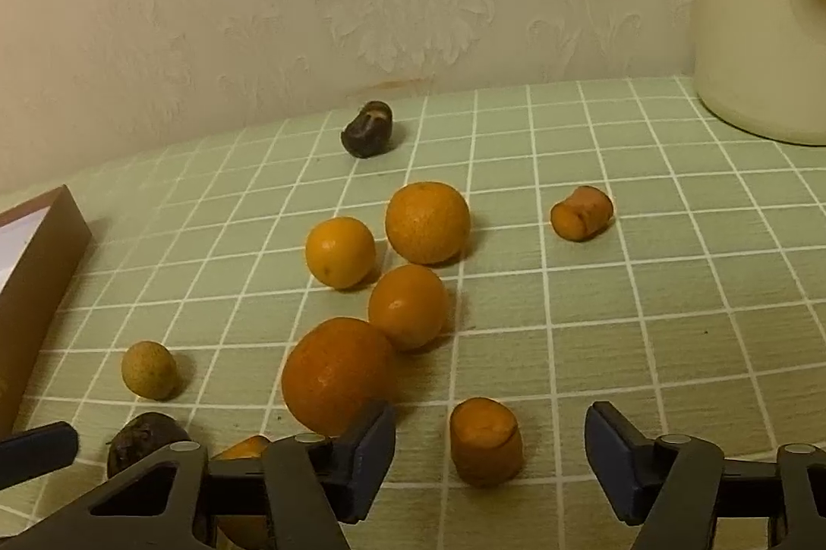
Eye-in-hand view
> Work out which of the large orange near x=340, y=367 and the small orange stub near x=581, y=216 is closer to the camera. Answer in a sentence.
Of the large orange near x=340, y=367 and the small orange stub near x=581, y=216, the camera is closer to the large orange.
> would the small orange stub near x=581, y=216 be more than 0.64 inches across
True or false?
True
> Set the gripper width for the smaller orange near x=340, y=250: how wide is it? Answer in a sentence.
To grasp the smaller orange near x=340, y=250, the gripper must open about 1.3 inches.
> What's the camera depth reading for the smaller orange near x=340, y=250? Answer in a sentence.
Along the camera's viewing axis, the smaller orange near x=340, y=250 is 9.7 inches out.
